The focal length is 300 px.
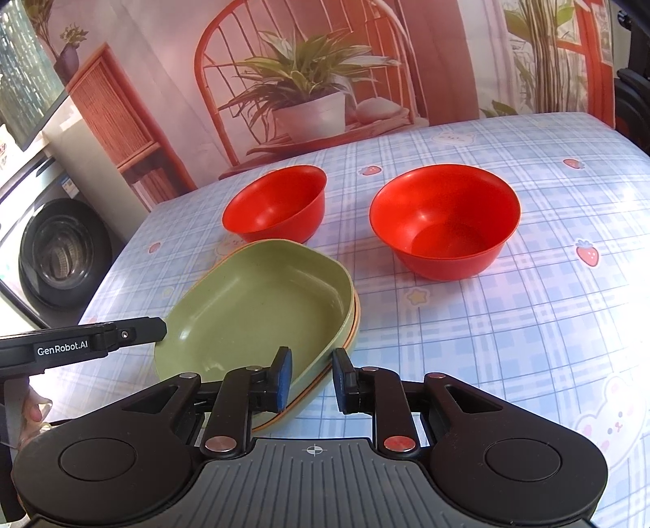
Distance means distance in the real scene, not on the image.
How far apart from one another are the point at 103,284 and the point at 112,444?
52.1 cm

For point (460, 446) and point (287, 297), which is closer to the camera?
point (460, 446)

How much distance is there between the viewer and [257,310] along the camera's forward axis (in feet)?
0.68

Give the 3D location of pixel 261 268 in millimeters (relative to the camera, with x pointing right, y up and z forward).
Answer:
(-36, 11, 222)

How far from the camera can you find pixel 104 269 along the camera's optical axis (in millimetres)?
1174

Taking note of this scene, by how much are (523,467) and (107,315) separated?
0.48 meters

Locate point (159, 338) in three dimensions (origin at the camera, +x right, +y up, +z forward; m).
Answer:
(-0.107, -0.039, 0.194)

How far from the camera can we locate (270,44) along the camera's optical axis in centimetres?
41.4

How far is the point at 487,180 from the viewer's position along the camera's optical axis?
0.21 metres

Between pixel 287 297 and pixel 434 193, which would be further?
pixel 434 193

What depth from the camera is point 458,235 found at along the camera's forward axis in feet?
0.79

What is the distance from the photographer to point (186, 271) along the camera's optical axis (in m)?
0.36

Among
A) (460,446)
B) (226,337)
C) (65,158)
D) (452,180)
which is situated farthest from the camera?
(65,158)

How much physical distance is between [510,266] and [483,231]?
0.04m

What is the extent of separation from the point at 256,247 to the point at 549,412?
22.9 cm

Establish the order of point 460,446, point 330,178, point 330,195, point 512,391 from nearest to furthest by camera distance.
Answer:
point 460,446 < point 512,391 < point 330,195 < point 330,178

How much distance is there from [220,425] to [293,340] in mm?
119

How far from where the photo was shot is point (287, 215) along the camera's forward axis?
0.35 m

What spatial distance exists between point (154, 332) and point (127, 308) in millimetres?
222

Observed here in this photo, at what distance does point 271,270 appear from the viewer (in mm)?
218

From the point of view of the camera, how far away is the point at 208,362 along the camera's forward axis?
0.631 feet

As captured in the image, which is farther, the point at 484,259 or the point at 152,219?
the point at 152,219

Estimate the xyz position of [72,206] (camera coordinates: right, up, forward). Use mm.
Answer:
(-1059, 345, 1015)
